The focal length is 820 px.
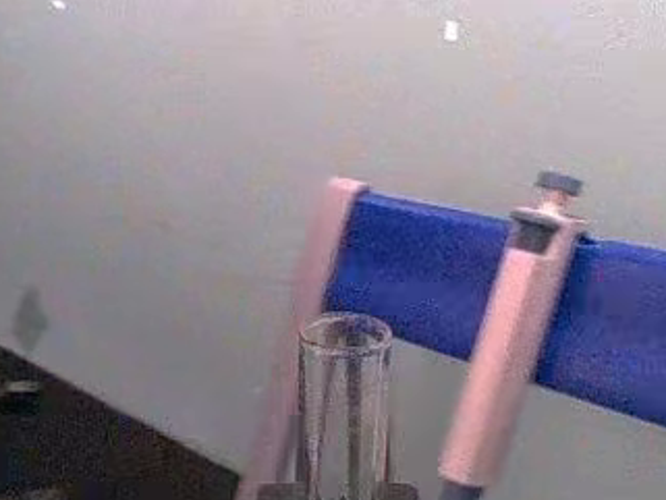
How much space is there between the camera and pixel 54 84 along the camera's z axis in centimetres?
79.0

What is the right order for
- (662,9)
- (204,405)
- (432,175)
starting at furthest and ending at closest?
(204,405)
(432,175)
(662,9)

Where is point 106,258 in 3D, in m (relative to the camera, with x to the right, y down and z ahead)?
(-0.216, 0.008, 0.773)

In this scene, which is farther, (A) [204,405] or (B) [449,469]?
(A) [204,405]

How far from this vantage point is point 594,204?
1.532 feet

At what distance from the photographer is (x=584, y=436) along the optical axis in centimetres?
48.3

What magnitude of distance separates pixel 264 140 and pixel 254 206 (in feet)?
0.174

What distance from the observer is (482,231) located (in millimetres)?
389

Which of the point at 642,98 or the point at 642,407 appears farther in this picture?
the point at 642,98

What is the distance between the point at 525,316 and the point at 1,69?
27.64 inches

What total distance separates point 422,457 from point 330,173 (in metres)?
0.208

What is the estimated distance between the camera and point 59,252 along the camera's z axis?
0.824 metres

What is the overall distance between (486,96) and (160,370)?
1.316 feet

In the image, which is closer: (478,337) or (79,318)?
(478,337)

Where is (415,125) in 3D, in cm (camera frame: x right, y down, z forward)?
(5.3, -8.1, 53.5)

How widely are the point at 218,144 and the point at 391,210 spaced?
0.270 m

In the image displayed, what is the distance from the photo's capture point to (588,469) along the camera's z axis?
48.3cm

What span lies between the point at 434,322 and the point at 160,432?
1.374 ft

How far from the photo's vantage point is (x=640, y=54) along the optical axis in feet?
1.444

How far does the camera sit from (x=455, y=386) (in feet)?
1.762

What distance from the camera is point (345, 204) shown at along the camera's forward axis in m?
0.436

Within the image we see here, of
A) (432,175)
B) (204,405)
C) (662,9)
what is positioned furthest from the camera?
(204,405)

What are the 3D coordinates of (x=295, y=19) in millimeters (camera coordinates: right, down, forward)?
(-27, -166, 588)
